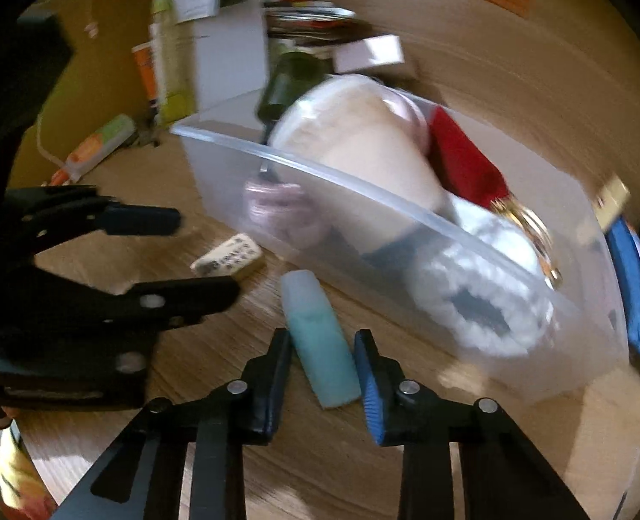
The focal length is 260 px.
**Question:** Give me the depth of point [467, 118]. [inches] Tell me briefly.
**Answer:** The camera is 6.4 in from point [467, 118].

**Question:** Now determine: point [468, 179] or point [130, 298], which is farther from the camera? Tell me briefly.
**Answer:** It would be point [468, 179].

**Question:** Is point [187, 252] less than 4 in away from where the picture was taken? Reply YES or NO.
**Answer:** NO

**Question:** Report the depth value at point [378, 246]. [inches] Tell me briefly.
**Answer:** About 4.1 in from the camera.

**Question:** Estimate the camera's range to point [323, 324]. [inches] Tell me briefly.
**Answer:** That's 4.6 in.

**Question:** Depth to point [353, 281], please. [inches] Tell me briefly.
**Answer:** Estimated at 5.2 in.

